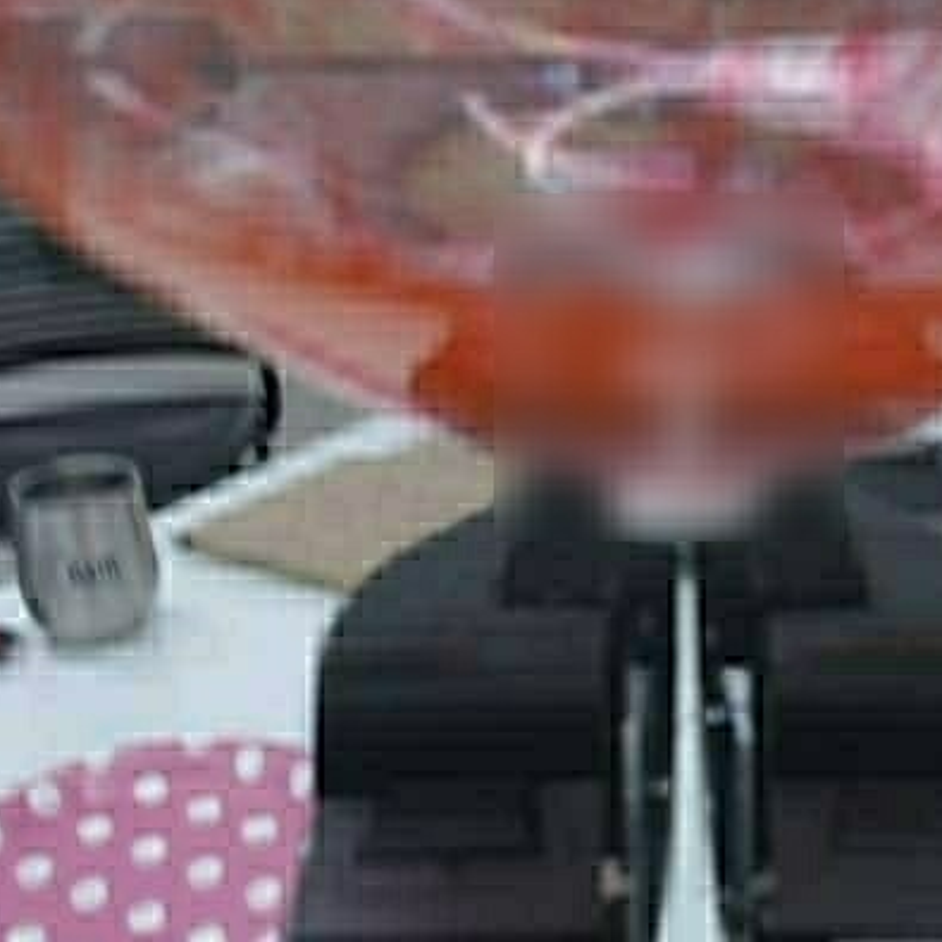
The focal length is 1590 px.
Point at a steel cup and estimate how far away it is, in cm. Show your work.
Pixel: (79, 547)
Edge pixels: (16, 562), (152, 537)
Apparent size = sqrt((152 - 16)^2 + (562 - 537)^2) = 138 px
True size: about 8.1 cm
Depth = focal length * true size / apparent size = 1590 * 8.1 / 138 = 93.3 cm
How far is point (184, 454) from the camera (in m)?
2.04
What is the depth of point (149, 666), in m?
0.97
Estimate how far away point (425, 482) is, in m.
1.21
